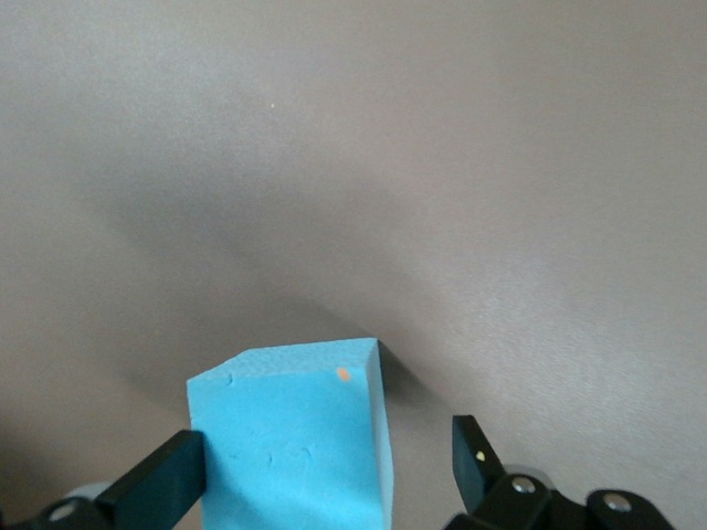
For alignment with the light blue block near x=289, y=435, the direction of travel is left.
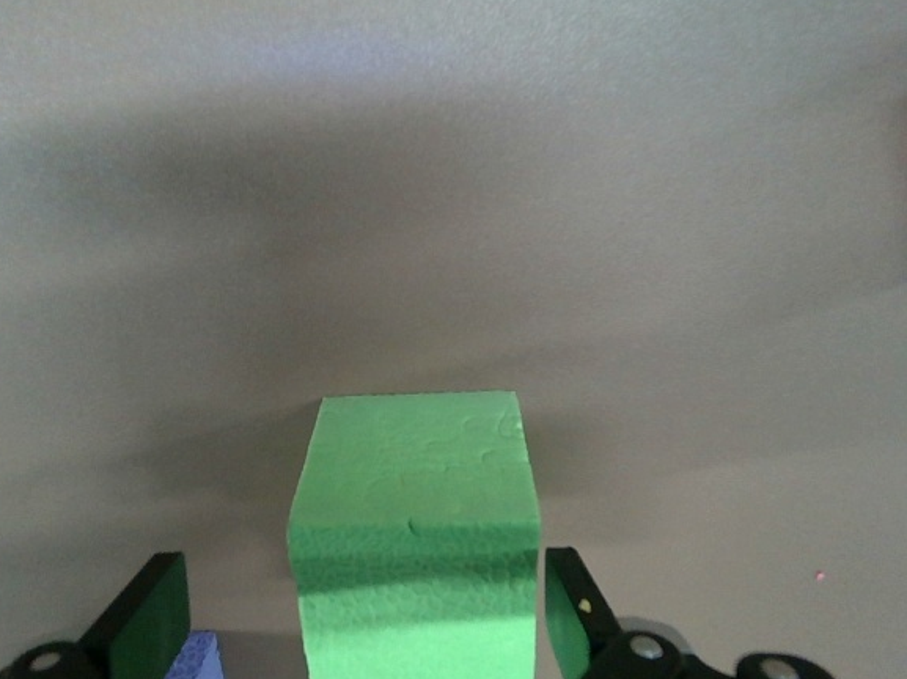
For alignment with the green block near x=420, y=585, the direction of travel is right.
